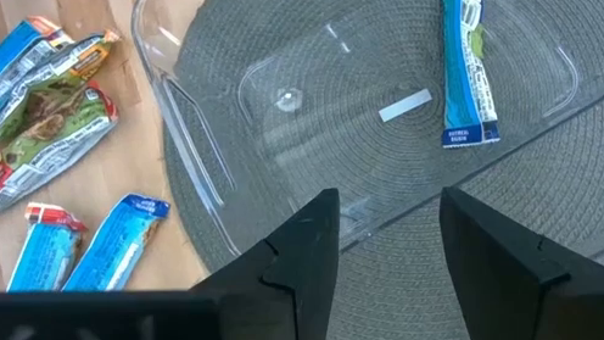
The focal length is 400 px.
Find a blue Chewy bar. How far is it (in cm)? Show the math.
Location: (107, 263)
Edge pixels: (96, 235), (137, 260)
Size in the image = √((137 − 96)² + (260 − 235)²) = 48 px
Physical size ≈ 3.0 cm
Distance from the camera = focal length × physical size ÷ size in the image = 400 × 3.0 ÷ 48 = 25.0 cm
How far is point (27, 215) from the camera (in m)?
0.267
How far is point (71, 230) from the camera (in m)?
0.272
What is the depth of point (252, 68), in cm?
30.5
